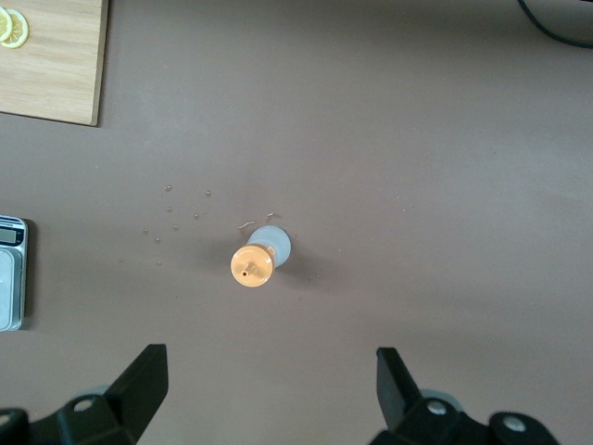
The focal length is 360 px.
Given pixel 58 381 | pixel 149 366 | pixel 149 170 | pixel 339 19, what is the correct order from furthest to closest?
1. pixel 58 381
2. pixel 149 170
3. pixel 339 19
4. pixel 149 366

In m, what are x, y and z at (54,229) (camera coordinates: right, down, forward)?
(-0.434, 0.010, 0.630)

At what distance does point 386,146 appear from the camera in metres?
0.579

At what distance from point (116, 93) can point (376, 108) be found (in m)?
0.434

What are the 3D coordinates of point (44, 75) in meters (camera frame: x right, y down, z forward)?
(-0.419, -0.245, 0.586)

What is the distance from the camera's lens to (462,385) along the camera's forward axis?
612mm

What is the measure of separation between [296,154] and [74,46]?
40.2cm

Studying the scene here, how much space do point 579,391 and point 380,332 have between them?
348 mm

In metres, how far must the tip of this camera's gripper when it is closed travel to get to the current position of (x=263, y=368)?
0.509

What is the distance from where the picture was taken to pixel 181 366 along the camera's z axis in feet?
2.102

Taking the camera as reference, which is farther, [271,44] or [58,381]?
[58,381]

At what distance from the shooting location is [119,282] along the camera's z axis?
0.632 meters

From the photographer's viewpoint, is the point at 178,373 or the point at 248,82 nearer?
the point at 248,82

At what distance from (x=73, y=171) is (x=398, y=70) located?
572 mm

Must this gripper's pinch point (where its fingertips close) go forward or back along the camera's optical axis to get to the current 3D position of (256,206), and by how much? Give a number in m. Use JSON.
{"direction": "forward", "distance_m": 0.439}

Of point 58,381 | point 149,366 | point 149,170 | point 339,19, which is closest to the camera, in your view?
point 149,366

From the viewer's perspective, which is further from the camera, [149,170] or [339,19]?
[149,170]

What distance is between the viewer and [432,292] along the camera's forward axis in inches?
23.56

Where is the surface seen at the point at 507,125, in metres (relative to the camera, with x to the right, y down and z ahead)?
(0.330, -0.156, 0.564)

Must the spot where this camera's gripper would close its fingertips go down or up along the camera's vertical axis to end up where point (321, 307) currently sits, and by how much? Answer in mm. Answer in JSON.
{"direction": "down", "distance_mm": 83}

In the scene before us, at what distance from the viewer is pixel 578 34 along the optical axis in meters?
0.543

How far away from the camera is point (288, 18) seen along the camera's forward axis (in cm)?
56.9

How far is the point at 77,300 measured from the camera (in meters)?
0.641

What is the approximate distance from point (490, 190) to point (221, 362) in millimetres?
541

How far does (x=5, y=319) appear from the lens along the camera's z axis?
0.614m

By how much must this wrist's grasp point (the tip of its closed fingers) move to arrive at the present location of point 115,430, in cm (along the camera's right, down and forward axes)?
(-3.8, -0.4, -6.9)

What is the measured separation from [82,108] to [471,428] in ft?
2.240
